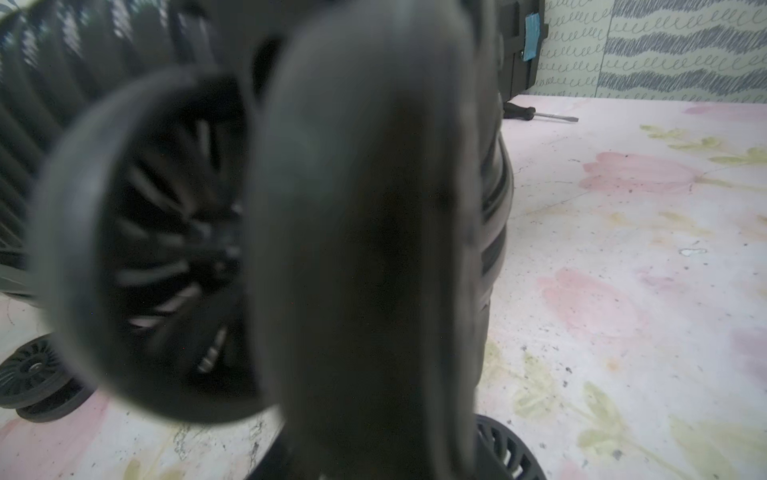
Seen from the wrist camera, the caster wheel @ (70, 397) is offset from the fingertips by twenty-eight centimetres left.
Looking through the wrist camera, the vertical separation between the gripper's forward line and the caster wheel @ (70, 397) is fourteen centimetres down.
